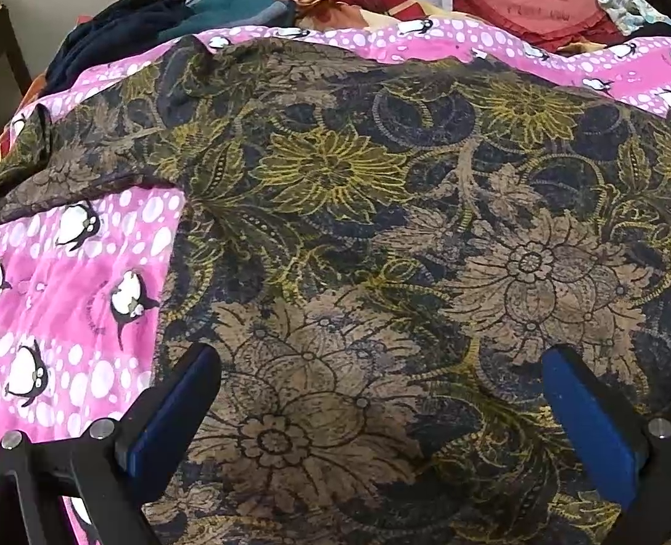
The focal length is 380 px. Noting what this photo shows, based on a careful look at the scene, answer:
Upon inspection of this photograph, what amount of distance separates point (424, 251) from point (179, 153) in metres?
0.202

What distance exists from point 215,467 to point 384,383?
0.099 m

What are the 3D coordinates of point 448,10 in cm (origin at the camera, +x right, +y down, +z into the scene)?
(22.8, -55.6, 63.9)

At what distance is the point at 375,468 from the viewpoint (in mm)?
170

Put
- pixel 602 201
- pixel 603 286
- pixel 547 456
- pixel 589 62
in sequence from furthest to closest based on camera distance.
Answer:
pixel 589 62 → pixel 602 201 → pixel 603 286 → pixel 547 456

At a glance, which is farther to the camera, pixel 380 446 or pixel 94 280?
pixel 94 280

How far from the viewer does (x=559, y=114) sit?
0.845ft

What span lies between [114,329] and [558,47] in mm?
825

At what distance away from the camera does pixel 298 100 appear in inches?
11.01

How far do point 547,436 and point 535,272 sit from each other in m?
0.111

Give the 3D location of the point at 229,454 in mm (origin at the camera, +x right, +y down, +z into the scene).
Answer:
(-55, 92, 171)

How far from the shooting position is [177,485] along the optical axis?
0.519ft

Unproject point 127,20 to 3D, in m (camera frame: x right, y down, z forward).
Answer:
(-0.350, -0.384, 0.440)

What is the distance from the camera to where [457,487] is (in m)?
0.162

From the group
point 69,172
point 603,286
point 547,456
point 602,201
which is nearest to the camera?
point 547,456

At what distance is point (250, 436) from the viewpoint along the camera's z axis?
177mm

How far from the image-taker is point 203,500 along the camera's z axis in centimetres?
15.6

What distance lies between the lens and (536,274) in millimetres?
225

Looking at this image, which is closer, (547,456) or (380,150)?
(547,456)

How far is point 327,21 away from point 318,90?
44.9cm

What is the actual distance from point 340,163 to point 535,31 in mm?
653

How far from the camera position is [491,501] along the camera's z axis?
0.505 ft

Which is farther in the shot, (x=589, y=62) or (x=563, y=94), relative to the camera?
(x=589, y=62)
